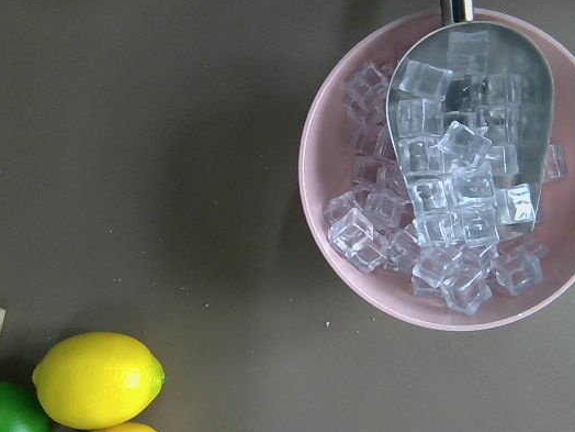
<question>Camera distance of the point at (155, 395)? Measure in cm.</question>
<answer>38.7 centimetres from the camera.</answer>
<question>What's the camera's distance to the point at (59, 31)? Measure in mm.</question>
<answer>The point at (59, 31) sits about 413 millimetres away.</answer>
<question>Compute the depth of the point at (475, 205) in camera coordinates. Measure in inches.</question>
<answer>Its depth is about 12.5 inches.</answer>
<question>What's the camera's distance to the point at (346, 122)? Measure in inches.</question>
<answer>I'd say 14.5 inches.</answer>
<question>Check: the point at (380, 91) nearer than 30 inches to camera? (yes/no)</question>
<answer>Yes</answer>
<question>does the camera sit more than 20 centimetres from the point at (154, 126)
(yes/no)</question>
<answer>Yes</answer>
